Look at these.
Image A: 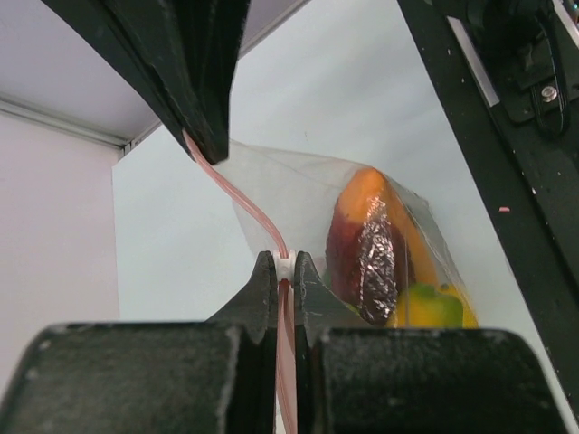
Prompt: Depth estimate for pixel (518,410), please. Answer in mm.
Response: 30

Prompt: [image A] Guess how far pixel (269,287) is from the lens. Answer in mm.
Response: 103

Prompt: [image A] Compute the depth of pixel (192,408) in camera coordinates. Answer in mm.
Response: 30

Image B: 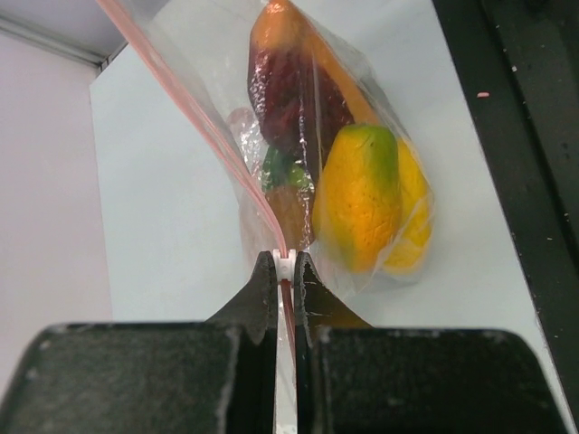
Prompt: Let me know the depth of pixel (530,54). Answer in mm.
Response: 301

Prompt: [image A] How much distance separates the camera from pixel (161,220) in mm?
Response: 682

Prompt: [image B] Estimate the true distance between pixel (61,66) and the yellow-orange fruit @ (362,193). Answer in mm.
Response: 823

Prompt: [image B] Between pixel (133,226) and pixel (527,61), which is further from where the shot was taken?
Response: pixel (133,226)

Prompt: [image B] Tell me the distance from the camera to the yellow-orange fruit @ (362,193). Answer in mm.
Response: 228

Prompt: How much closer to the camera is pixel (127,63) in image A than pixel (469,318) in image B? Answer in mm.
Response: 203

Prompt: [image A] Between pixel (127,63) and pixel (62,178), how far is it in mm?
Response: 750

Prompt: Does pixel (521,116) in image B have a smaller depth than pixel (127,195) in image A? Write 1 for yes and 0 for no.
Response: 1

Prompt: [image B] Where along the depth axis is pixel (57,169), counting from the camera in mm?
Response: 688

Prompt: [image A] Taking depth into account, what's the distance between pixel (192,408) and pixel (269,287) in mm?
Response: 74

